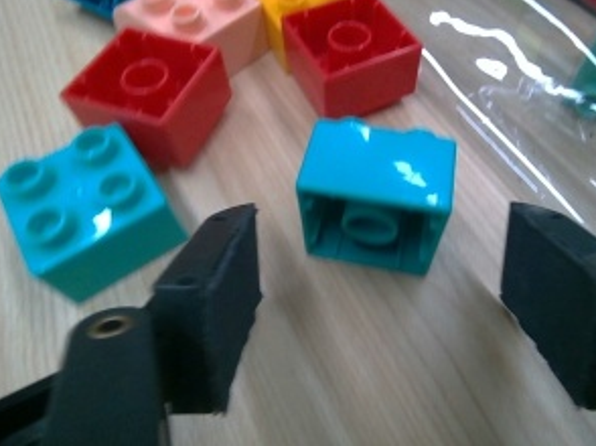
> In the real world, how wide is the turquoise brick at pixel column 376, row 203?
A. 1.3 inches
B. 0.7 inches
A. 1.3 inches
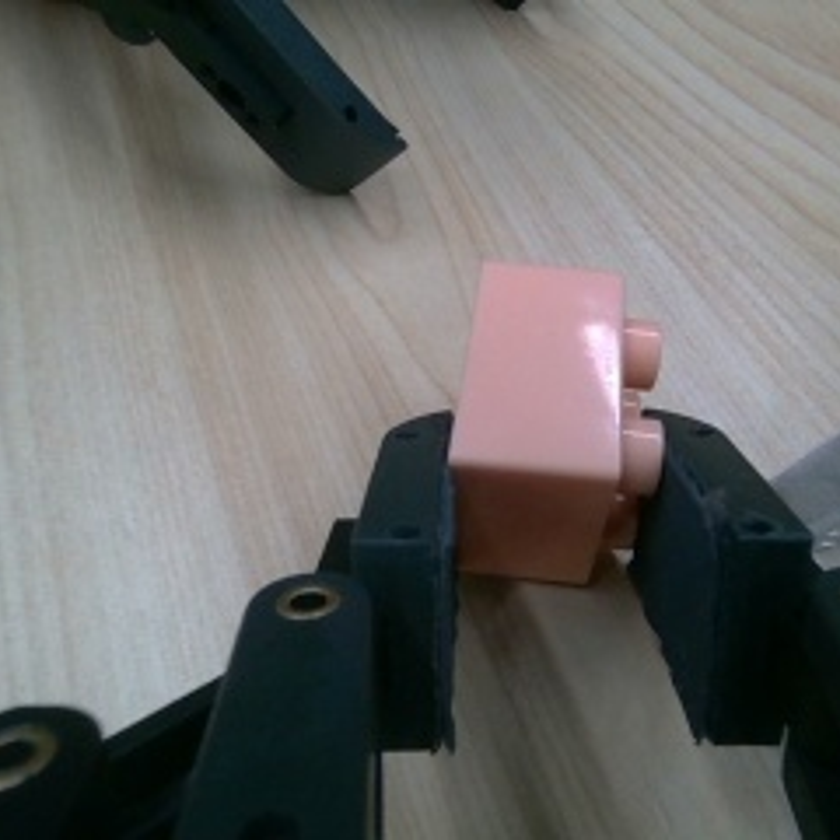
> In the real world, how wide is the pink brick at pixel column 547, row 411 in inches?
0.9 inches
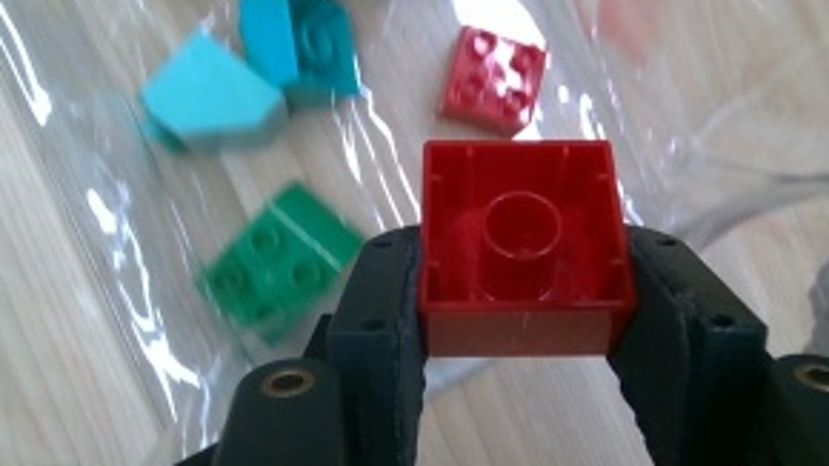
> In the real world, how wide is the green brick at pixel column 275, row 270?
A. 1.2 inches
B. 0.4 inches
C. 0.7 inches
A. 1.2 inches
